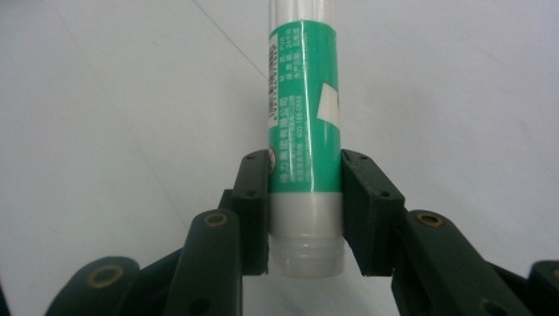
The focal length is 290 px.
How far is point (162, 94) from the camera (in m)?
0.19
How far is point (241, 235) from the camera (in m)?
0.07
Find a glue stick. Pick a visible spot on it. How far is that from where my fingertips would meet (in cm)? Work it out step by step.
Where the fingertips would meet: at (301, 174), depth: about 11.2 cm
Glue stick: at (303, 117), depth: about 7.9 cm
Forward = object depth - fingertip depth = 7.9 - 11.2 = -3.3 cm
Right of the fingertips: about -0.2 cm
Down from the fingertips: about -1.8 cm
Total distance = sqrt(forward^2 + right^2 + down^2) = sqrt((-3.3)^2 + (-0.2)^2 + (-1.8)^2) = 3.8 cm
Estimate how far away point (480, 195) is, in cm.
14.5
